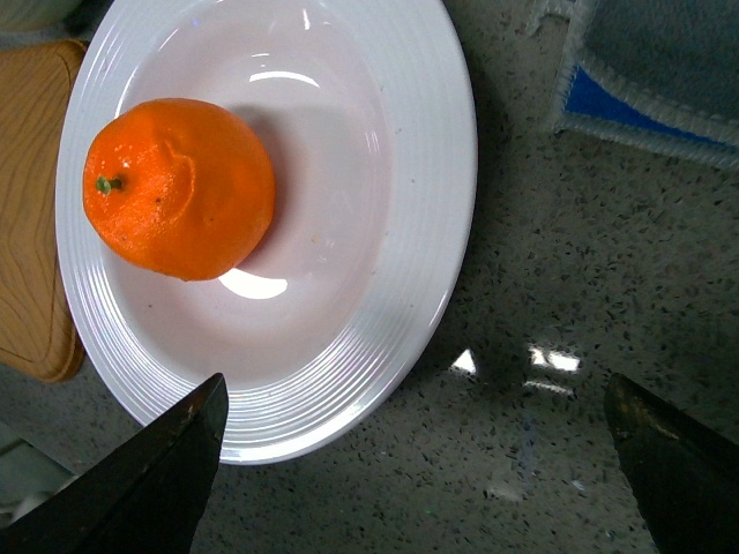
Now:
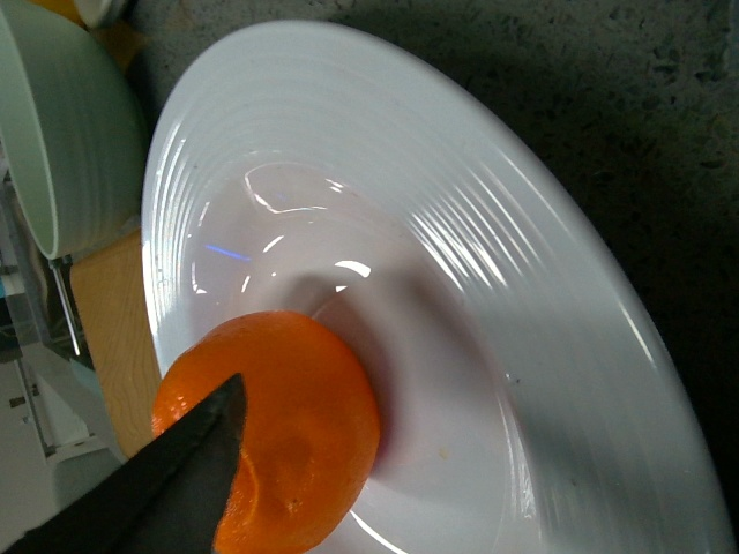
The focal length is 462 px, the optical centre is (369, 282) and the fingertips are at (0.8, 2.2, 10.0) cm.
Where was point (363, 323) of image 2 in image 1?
[284, 141]
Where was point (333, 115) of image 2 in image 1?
out of view
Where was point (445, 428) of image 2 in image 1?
[323, 218]
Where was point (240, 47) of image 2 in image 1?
out of view
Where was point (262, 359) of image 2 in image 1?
[214, 120]
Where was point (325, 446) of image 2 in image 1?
[243, 193]
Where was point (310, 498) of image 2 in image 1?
[222, 222]
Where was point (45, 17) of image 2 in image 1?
out of view
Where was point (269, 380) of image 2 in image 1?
[218, 133]
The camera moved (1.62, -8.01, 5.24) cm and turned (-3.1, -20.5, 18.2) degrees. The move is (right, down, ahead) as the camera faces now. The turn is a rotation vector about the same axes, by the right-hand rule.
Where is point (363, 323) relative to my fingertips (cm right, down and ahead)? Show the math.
Match in image 1: (284, 141)
Lens distortion: small
Without the rotation = (284, 141) rotated by (3.1, 20.5, -18.2) degrees = (404, 124)
Disparity in y = 124 − 323 = -199 px
Pixels from centre = 124 − 282 = -158 px
Depth = (focal length × move down − pixels from centre × move ahead) / disparity = (462 × (-8.01) − (-158) × 5.24) / (-199) = (-3700.62 − (-827.92)) / (-199) = -2872.7 / (-199) = 14.4 cm
Right of the camera = (x − centre x) × depth / focal length = (363 − 369) × 14.4 / 462 = -0.2 cm
Down from the camera = (y − centre y) × depth / focal length = (323 − 282) × 14.4 / 462 = 1.3 cm
From the fingertips = (right, down, depth) − fingertips = (-0.2, 1.3, 14.4) − (0.8, 2.2, 10.0) = (-1.0, -0.9, 4.4) cm
Between the fingers? no
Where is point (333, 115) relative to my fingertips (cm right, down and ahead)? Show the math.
Match in image 1: out of view, so can't triangulate
Depth ≈ 9.4 cm
Right of the camera = (x − centre x) × depth / focal length = (333 − 369) × 9.4 / 462 = -0.7 cm
Down from the camera = (y − centre y) × depth / focal length = (115 − 282) × 9.4 / 462 = -3.4 cm
From the fingertips = (right, down, depth) − fingertips = (-0.7, -3.4, 9.4) − (0.8, 2.2, 10.0) = (-1.5, -5.6, -0.6) cm
Between the fingers? no
